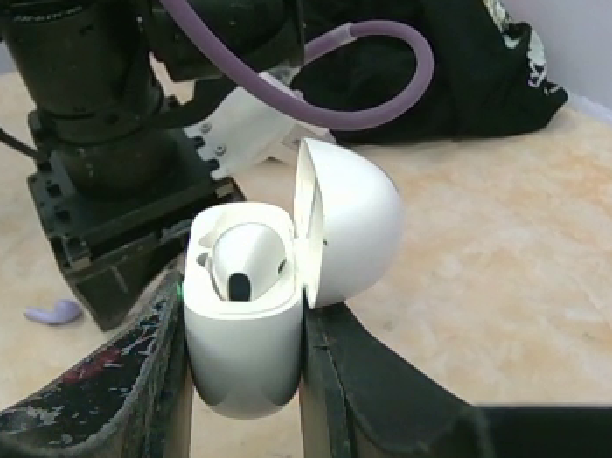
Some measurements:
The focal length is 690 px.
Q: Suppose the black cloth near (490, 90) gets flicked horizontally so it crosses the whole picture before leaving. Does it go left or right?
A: Left.
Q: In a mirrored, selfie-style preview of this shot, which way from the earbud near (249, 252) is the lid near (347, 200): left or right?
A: Left.
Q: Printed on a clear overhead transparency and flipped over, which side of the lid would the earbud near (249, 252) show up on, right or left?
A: Right.
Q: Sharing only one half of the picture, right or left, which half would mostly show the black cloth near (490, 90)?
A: Right.
